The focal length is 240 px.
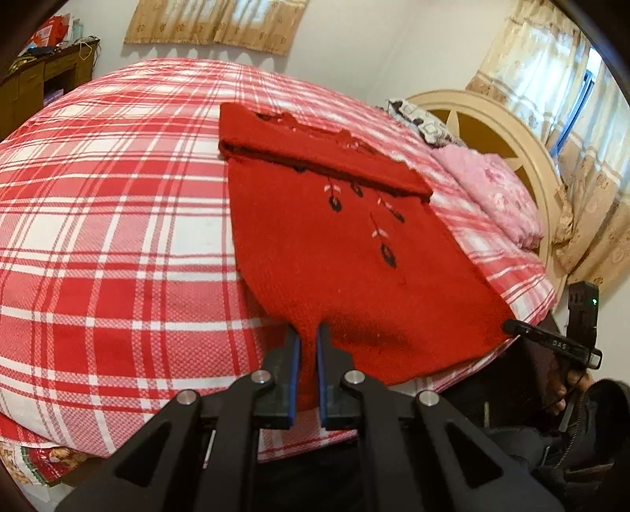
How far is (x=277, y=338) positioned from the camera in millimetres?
153

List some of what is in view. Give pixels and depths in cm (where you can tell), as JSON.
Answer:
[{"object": "red-and-white plaid bedspread", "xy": [117, 220], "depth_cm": 15.0}, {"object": "cream headboard", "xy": [508, 130]}, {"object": "red sweater", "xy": [335, 244], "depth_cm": 22.0}]

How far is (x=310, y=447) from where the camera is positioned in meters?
0.127

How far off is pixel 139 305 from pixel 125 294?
0.014 metres

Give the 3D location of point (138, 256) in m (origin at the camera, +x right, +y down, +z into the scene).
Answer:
(-0.124, -0.008, 0.144)

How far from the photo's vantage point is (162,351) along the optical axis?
0.390 feet

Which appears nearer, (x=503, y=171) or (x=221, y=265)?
(x=221, y=265)

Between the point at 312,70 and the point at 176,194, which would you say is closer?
the point at 176,194

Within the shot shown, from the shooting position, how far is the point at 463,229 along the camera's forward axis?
39.7 cm

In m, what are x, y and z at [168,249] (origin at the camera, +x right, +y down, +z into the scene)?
(-0.105, -0.014, 0.158)

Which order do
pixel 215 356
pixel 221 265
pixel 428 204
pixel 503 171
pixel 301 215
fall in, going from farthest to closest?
pixel 503 171, pixel 428 204, pixel 301 215, pixel 221 265, pixel 215 356

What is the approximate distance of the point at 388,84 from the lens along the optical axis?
162.0 cm

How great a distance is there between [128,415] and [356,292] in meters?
0.186

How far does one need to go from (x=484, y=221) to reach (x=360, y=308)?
1.956 feet

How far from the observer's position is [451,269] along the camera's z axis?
0.274m

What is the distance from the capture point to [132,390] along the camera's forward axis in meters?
0.097

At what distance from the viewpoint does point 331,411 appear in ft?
0.225

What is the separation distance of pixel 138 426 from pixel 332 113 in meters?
0.786
